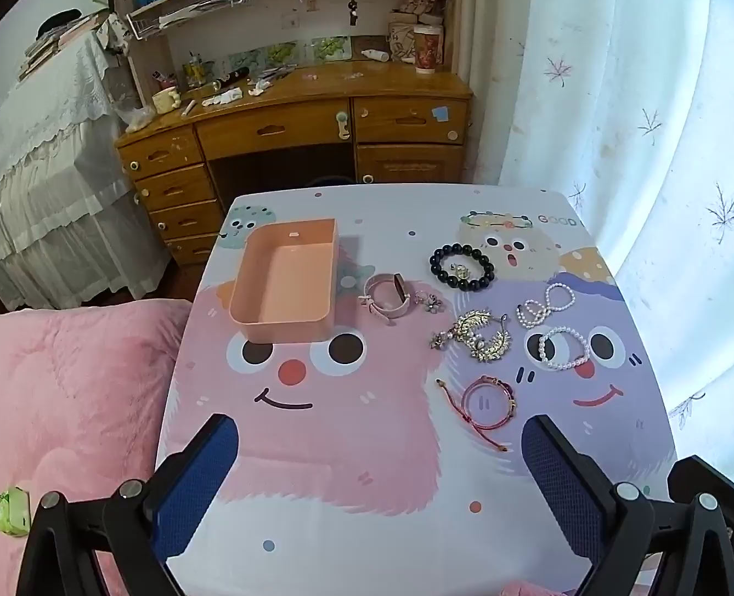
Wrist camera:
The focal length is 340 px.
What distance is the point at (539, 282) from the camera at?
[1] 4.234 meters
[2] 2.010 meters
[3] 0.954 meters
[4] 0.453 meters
[4] 0.453 meters
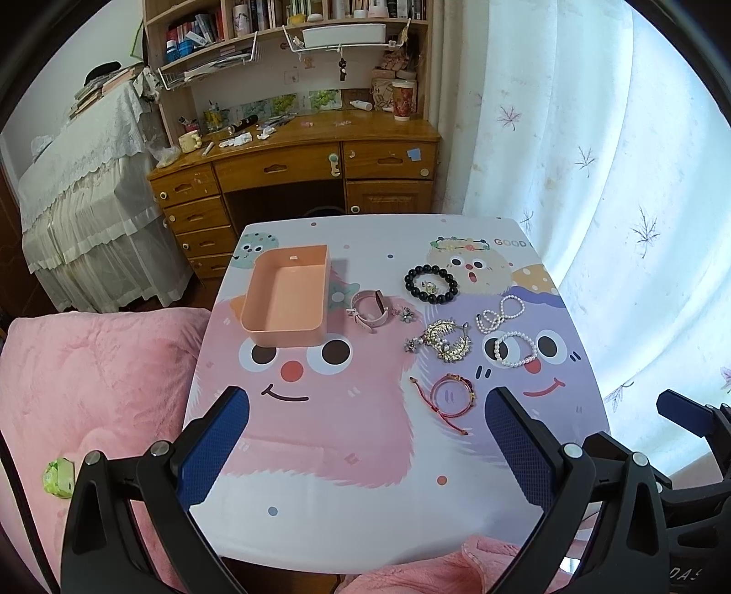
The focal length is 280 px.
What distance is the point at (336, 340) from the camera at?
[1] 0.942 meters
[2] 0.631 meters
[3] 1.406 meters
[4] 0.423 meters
[4] 0.423 meters
